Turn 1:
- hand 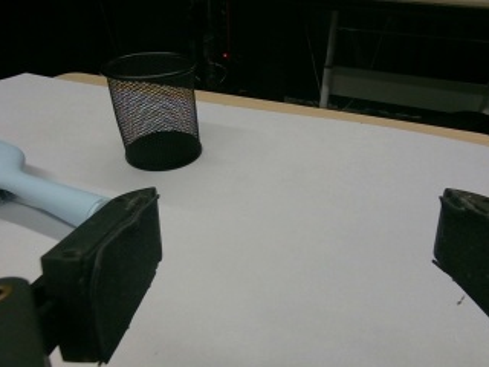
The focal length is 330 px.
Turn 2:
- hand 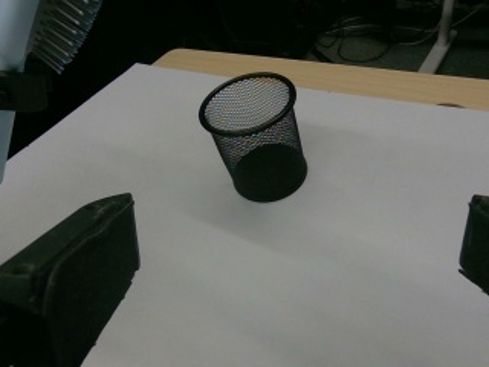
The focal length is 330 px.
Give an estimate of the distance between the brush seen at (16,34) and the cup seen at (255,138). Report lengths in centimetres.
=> 16.7
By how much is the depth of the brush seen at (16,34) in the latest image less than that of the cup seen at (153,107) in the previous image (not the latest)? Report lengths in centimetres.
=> 13.4
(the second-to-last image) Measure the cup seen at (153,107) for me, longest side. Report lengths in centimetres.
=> 12.8
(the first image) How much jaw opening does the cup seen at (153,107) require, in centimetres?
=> 7.8
